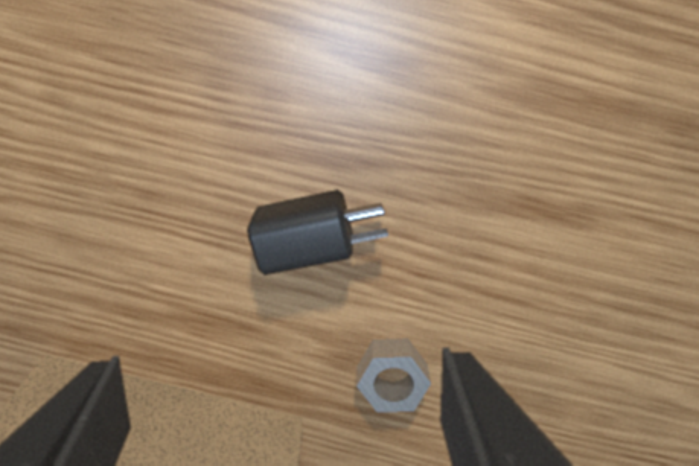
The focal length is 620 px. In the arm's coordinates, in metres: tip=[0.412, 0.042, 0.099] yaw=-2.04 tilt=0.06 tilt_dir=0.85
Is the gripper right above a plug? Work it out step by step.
Plug: at (308, 232)
Spot straight below the gripper: (325, 147)
Gap right in the image ~ -0.007 m
Gap up in the image ~ -0.029 m
Image right, in the arm's axes = (cos(yaw), sin(yaw)) = (cos(-2.04), sin(-2.04)) = (-0.452, -0.892)
Image up, in the arm's axes = (-sin(yaw), cos(yaw)) = (0.892, -0.452)
Move = gap right * image right + gap up * image up = -0.007 * (-0.452, -0.892) + (-0.029) * (0.892, -0.452) = (-0.023, 0.019) m
Target = tip + move = (0.412, 0.042) + (-0.023, 0.019) = (0.389, 0.061) m
Length of the move = sqrt((-0.023)**2 + 0.019**2) = 0.030 m
Lined up (within 0.02 m)? 0.030 >= 0.02, so no
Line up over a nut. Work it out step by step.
Nut: at (393, 390)
Spot straight below the gripper: (325, 147)
Gap right in the image ~ 0.032 m
Gap up in the image ~ -0.129 m
Image right, in the arm's axes = (cos(yaw), sin(yaw)) = (cos(-2.04), sin(-2.04)) = (-0.452, -0.892)
Image up, in the arm's axes = (-sin(yaw), cos(yaw)) = (0.892, -0.452)
Move = gap right * image right + gap up * image up = 0.032 * (-0.452, -0.892) + (-0.129) * (0.892, -0.452) = (-0.130, 0.030) m
Target = tip + move = (0.412, 0.042) + (-0.130, 0.030) = (0.282, 0.072) m
Length of the move = sqrt((-0.130)**2 + 0.030**2) = 0.133 m
Already lined up (within 0.02 m)? 0.133 >= 0.02, so no
